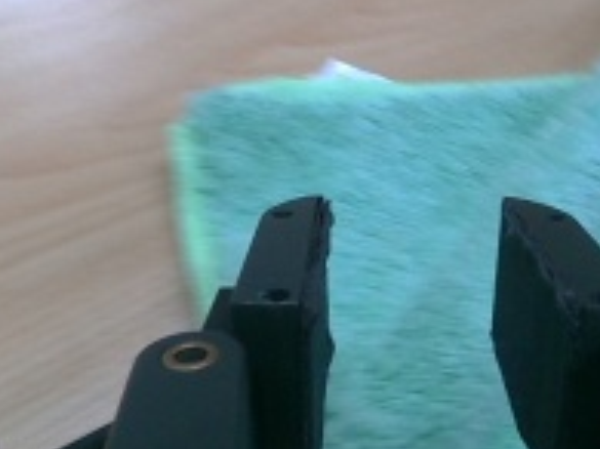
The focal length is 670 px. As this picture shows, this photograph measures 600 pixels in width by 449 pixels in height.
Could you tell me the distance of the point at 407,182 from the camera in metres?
0.18

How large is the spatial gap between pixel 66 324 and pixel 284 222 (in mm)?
80

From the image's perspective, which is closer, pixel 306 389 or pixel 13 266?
pixel 306 389

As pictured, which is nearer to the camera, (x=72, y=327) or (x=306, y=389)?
(x=306, y=389)

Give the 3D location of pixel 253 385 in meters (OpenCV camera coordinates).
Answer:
(-0.005, 0.020, 0.081)

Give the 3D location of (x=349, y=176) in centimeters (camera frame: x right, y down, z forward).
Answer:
(1.4, -1.3, 18.4)

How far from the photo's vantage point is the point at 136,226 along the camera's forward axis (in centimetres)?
17.5

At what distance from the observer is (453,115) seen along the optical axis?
19.5 centimetres

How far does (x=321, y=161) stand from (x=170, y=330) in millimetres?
62

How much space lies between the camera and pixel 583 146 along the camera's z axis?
0.623 ft

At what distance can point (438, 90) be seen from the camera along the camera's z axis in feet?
0.66

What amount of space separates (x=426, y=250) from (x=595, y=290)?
3.85 inches

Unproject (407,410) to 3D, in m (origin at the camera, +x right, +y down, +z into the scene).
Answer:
(0.024, 0.041, 0.144)

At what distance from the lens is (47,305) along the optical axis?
161 millimetres

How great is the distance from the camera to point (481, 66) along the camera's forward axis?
21.6 cm

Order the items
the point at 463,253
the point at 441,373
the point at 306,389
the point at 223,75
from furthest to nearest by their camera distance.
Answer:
the point at 223,75 > the point at 463,253 > the point at 441,373 > the point at 306,389

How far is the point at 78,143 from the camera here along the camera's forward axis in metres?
0.19

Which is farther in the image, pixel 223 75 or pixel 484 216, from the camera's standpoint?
pixel 223 75

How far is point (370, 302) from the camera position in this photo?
0.17 meters

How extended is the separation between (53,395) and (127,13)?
125 mm

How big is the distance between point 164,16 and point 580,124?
133 mm

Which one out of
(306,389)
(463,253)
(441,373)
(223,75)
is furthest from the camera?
(223,75)
